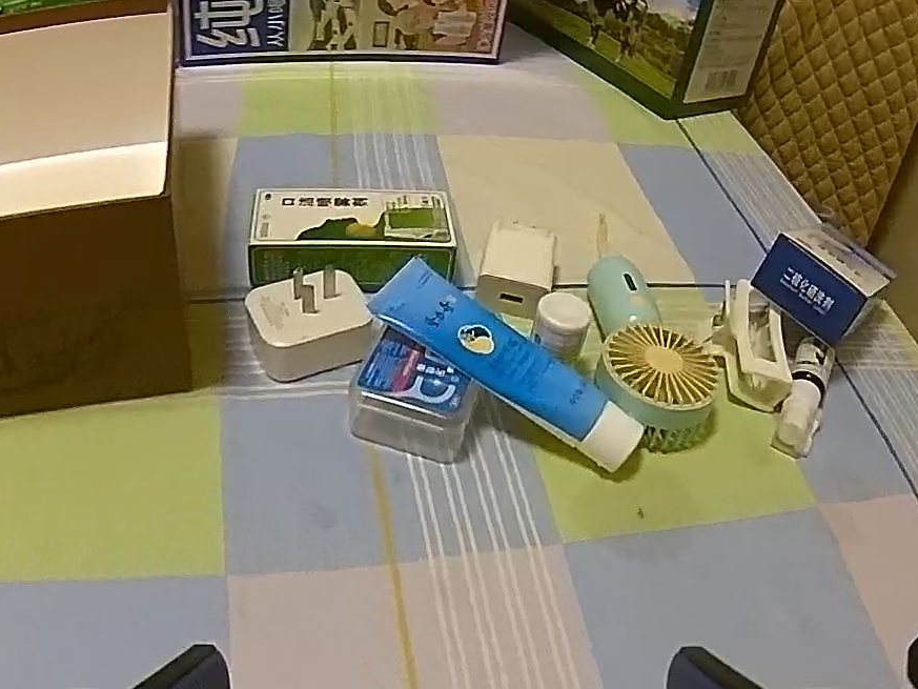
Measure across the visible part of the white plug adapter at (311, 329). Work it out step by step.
Physical size ≈ 5.1 cm
Endpoints: (295, 276), (325, 371)
Apparent size = √((325 − 295)² + (371 − 276)²) = 100 px
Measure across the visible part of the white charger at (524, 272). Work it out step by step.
Physical size ≈ 4.2 cm
Endpoints: (481, 262), (554, 280)
Apparent size = √((554 − 481)² + (280 − 262)²) = 75 px
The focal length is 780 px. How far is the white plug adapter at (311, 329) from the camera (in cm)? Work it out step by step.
Depth = focal length × physical size / apparent size = 780 × 5.1 / 100 = 39.8 cm
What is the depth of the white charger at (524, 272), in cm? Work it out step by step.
Depth = focal length × physical size / apparent size = 780 × 4.2 / 75 = 43.7 cm
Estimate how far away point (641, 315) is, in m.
0.410
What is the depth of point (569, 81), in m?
0.642
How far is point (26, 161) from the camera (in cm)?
47.2
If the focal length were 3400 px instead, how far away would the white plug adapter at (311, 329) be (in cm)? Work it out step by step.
Depth = focal length × physical size / apparent size = 3400 × 5.1 / 100 = 173.4 cm
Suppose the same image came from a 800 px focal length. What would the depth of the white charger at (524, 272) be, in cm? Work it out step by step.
Depth = focal length × physical size / apparent size = 800 × 4.2 / 75 = 44.8 cm
